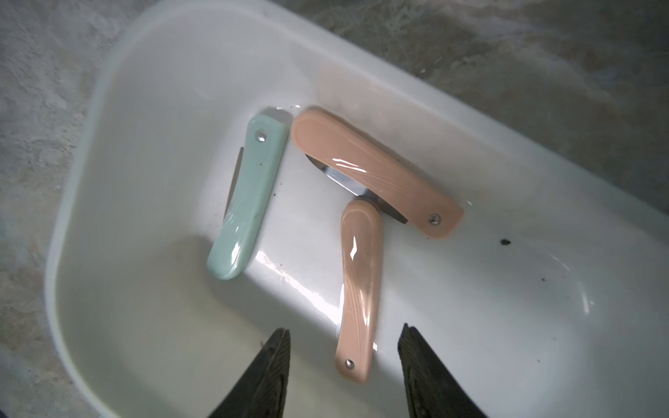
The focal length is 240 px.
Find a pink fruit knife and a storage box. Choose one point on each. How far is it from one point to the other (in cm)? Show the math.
Pink fruit knife: pixel (360, 286), depth ~ 13.2 cm
Storage box: pixel (507, 308), depth ~ 12.8 cm
Offset in the image plane ~ 8.0 cm
Depth offset = 13.2 - 12.8 = 0.4 cm
Distance = sqrt(offset in the image plane**2 + depth offset**2) = sqrt(8.0**2 + 0.4**2) = 8.0 cm
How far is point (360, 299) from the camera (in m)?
0.133
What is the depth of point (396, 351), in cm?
14.2
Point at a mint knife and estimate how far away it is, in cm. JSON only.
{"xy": [246, 202], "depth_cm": 13.7}
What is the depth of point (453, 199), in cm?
12.6
